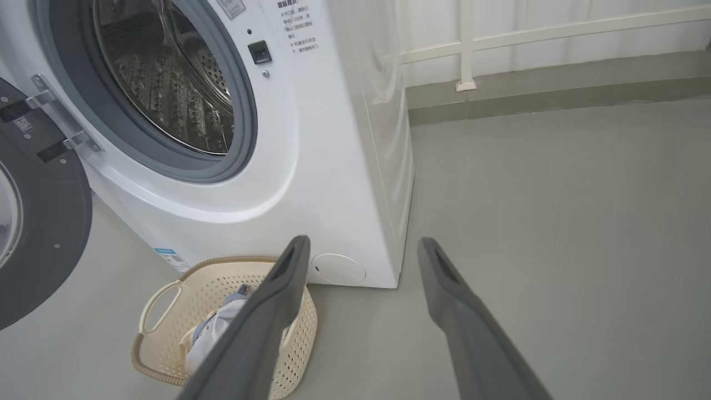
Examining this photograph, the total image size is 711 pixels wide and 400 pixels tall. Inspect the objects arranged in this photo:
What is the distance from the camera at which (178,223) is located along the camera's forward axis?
0.536 m

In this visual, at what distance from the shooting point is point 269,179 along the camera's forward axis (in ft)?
1.389

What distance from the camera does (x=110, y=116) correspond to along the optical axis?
1.433 ft

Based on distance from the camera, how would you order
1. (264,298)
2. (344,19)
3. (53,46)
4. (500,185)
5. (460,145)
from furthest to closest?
(460,145)
(500,185)
(53,46)
(344,19)
(264,298)

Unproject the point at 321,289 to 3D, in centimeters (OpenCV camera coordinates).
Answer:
(-6.9, 19.0, 58.2)

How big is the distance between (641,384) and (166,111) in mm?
857

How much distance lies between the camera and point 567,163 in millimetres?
698

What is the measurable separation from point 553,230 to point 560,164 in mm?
244

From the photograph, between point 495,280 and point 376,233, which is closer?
point 376,233

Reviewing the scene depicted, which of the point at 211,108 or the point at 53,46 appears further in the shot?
the point at 211,108

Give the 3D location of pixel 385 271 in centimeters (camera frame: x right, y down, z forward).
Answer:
(5.4, 12.6, 48.4)

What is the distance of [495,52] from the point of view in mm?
1061

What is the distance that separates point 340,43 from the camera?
0.273 meters

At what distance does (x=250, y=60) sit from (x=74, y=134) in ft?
1.188

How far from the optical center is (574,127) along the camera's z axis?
2.659 ft

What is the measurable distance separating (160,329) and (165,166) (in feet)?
0.922

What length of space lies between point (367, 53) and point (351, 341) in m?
0.455

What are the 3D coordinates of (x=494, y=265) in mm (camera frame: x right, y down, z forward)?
(268, 129, 531)

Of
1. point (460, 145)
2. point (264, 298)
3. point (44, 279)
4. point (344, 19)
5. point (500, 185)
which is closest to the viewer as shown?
point (264, 298)

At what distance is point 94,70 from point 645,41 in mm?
1524

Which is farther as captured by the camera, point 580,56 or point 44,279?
point 580,56

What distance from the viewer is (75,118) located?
0.426 metres

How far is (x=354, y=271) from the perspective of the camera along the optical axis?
0.505 m
